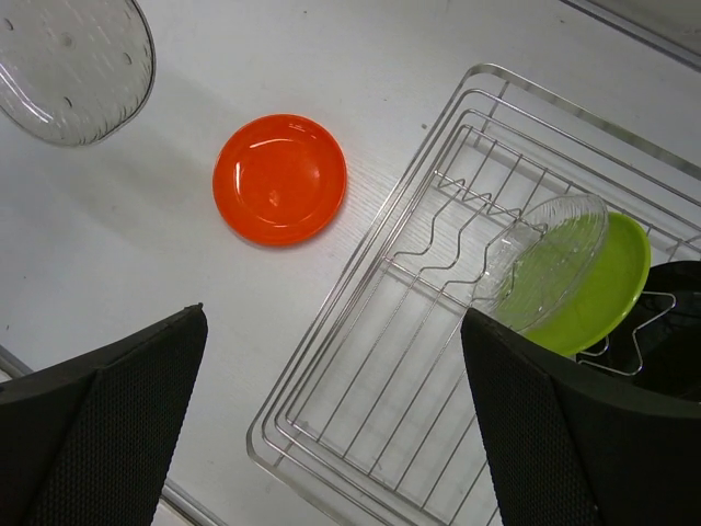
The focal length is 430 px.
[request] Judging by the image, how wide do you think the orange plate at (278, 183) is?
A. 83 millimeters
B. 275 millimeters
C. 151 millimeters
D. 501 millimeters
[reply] C. 151 millimeters
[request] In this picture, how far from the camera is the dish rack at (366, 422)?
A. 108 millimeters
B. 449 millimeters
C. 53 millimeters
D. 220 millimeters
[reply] B. 449 millimeters
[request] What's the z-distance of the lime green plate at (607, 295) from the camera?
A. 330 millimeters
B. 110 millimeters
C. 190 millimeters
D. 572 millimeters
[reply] A. 330 millimeters
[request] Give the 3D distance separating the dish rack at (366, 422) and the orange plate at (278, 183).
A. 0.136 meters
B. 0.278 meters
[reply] B. 0.278 meters
